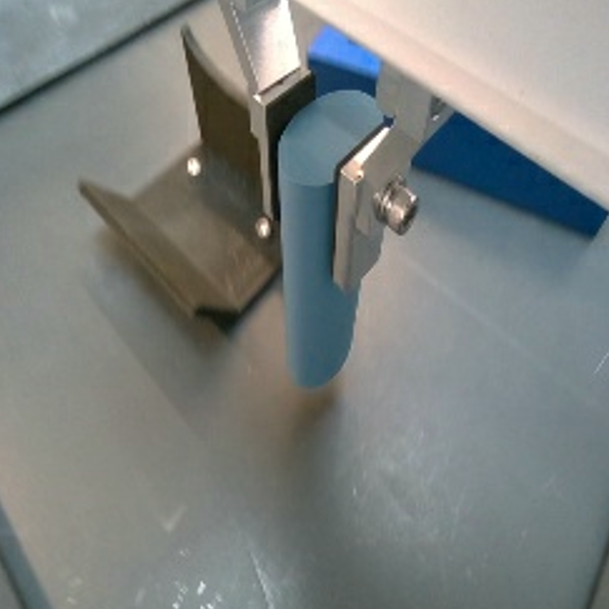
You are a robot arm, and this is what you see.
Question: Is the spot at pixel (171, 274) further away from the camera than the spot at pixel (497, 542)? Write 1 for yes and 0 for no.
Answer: 1

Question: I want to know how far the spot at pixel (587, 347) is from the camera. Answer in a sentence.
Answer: Looking through the camera, the spot at pixel (587, 347) is about 237 millimeters away.

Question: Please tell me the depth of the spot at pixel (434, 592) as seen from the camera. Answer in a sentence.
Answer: The spot at pixel (434, 592) lies at roughly 180 millimeters from the camera.

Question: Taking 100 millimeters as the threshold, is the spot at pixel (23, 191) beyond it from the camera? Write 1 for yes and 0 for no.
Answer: 1

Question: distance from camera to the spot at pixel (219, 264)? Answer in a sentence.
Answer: The depth of the spot at pixel (219, 264) is 261 millimeters.

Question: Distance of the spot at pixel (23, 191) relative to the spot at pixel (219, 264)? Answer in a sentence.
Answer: The Euclidean distance from the spot at pixel (219, 264) to the spot at pixel (23, 191) measures 179 millimeters.

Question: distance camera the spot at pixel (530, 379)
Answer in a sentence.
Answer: The camera is separated from the spot at pixel (530, 379) by 228 millimeters.

